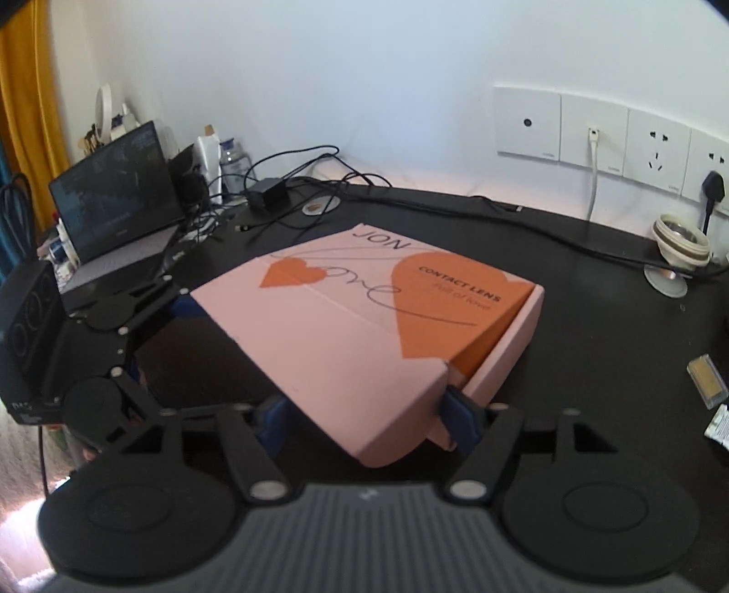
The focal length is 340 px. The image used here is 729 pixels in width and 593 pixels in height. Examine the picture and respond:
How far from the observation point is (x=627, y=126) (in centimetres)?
25.3

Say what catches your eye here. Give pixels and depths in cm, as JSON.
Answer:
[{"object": "laptop", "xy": [114, 200], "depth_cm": 58.3}, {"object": "pink box", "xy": [364, 329], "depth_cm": 14.9}]

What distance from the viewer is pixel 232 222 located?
0.534 m

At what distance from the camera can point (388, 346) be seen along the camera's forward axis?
0.140m

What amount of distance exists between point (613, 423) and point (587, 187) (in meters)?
0.304

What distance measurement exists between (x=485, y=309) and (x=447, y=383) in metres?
0.053

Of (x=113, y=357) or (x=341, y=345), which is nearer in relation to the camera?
(x=341, y=345)

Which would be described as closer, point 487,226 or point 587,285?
point 587,285

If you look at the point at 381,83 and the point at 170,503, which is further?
the point at 381,83

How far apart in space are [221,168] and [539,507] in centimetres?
80.2

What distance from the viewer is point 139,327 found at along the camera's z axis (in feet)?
0.635

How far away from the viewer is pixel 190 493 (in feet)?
0.164

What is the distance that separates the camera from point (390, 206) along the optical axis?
1.494ft

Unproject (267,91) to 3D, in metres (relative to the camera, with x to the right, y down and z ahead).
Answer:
(-0.190, -0.420, 0.528)

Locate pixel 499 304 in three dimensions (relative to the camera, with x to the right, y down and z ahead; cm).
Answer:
(7.1, -0.4, 17.2)

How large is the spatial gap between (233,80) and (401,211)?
0.489 meters

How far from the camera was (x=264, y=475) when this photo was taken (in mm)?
60

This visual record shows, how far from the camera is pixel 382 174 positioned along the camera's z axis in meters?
0.525
